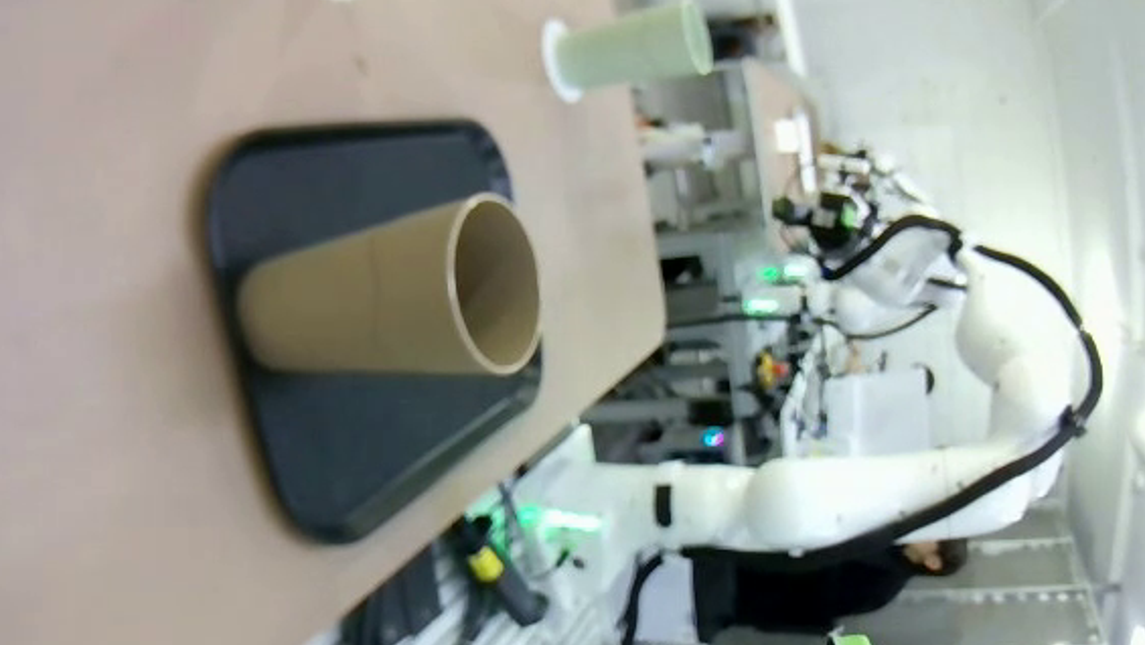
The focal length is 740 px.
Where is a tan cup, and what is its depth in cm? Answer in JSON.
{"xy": [428, 291], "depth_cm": 31.6}
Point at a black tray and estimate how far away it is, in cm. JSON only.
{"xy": [355, 447], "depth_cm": 48.0}
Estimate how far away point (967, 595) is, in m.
4.125
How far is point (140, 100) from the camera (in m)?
0.324
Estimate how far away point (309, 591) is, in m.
0.438
